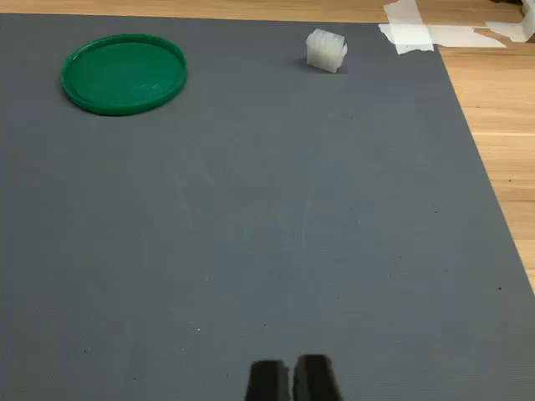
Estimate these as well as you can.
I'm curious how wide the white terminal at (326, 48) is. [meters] 0.030 m
